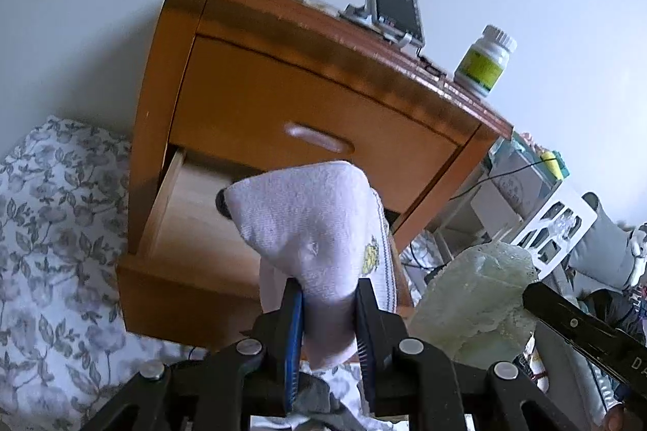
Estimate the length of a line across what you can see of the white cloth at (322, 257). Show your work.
Physical size: about 7.7 cm
Edges: (291, 168), (355, 351)
Size in pixels = sqrt((355 - 291)^2 + (351 - 168)^2) = 194 px
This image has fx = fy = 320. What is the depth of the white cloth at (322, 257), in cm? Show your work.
Depth = focal length * physical size / size in pixels = 320 * 7.7 / 194 = 12.7 cm
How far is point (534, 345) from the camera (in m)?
0.869
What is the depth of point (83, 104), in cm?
63.0
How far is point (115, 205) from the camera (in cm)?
55.4
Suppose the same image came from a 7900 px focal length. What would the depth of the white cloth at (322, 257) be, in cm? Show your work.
Depth = focal length * physical size / size in pixels = 7900 * 7.7 / 194 = 313.6 cm
